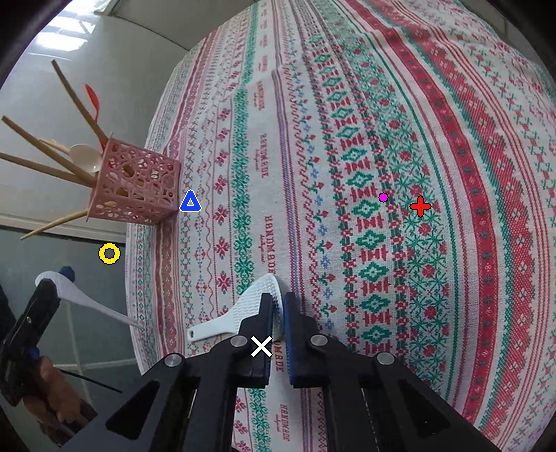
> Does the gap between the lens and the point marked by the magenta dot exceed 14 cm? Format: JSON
{"answer": false}
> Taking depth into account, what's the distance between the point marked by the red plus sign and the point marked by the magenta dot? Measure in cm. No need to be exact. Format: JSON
{"answer_cm": 2}
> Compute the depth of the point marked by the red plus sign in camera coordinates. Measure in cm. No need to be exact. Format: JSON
{"answer_cm": 10}
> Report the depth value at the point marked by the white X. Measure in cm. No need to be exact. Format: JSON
{"answer_cm": 8}
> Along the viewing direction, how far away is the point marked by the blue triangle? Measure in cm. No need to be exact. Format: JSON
{"answer_cm": 21}
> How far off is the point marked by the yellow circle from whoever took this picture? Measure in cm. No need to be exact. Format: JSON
{"answer_cm": 36}
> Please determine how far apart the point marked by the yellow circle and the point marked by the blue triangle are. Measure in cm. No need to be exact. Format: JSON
{"answer_cm": 33}
